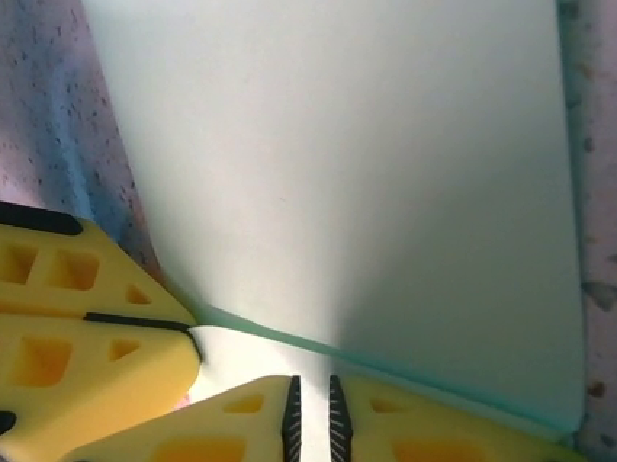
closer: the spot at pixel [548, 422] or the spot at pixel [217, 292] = the spot at pixel [548, 422]
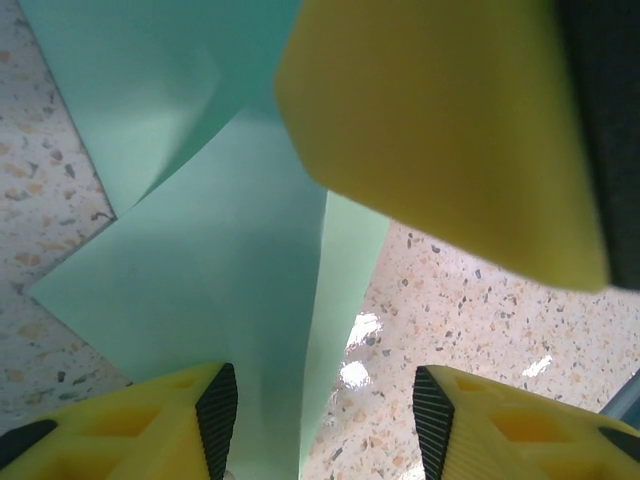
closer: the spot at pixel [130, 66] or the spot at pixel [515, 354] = the spot at pixel [130, 66]
